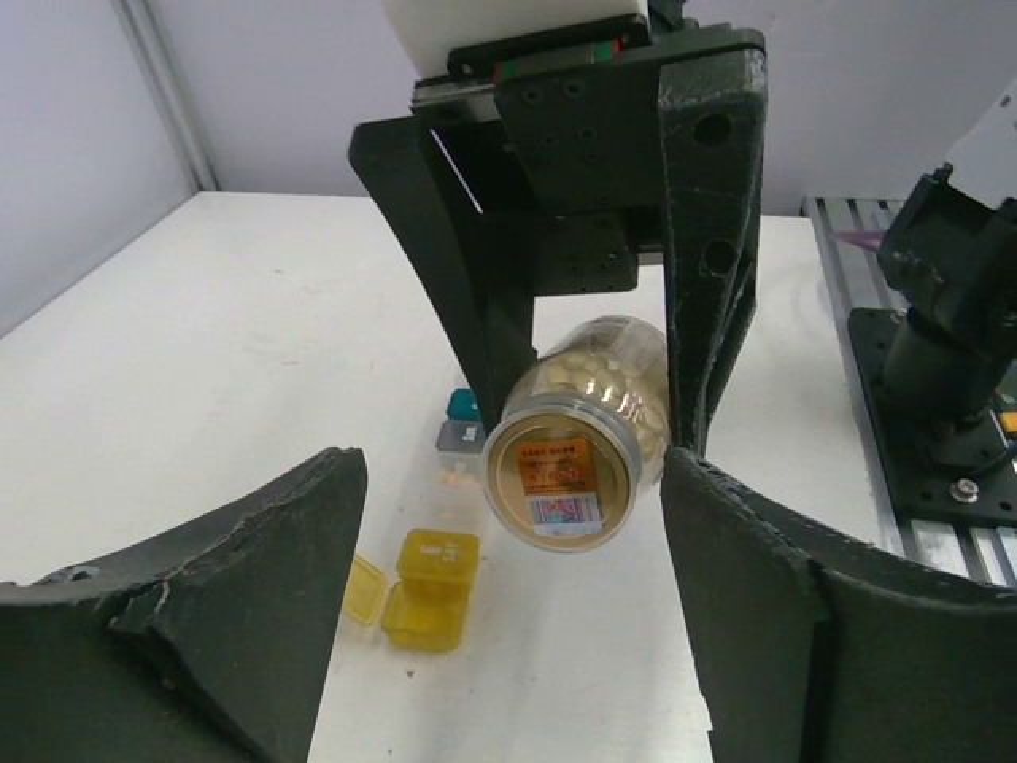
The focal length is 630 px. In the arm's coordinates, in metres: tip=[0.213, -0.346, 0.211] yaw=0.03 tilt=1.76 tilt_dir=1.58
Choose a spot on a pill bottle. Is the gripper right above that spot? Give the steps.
Pill bottle: at (577, 445)
Going straight down, the gripper lands at: (511, 481)
Gap right in the picture ~ 0.016 m
Gap up in the picture ~ 0.004 m
Picture right, in the arm's axes = (cos(yaw), sin(yaw)) = (cos(0.03), sin(0.03)) = (1.000, 0.030)
Picture up, in the arm's axes = (-sin(yaw), cos(yaw)) = (-0.030, 1.000)
Move = gap right * picture right + gap up * picture up = 0.016 * (1.000, 0.030) + 0.004 * (-0.030, 1.000) = (0.016, 0.004) m
New position = tip + move = (0.213, -0.346) + (0.016, 0.004) = (0.229, -0.342) m
Length of the move = sqrt(0.016**2 + 0.004**2) = 0.016 m
Lined up (within 0.02 m)? 0.016 < 0.02, so yes
